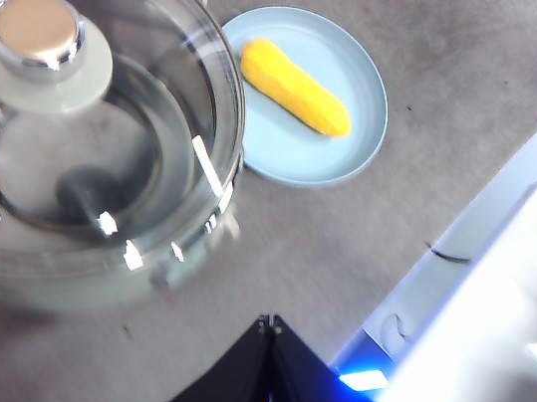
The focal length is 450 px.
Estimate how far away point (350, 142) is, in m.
0.484
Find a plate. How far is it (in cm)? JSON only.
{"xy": [285, 149], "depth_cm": 46.6}
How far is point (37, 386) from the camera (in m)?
0.362
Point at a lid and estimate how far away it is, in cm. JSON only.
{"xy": [73, 77], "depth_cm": 25.1}
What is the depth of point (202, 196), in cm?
30.0
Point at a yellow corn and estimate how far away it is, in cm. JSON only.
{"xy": [269, 70], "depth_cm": 45.2}
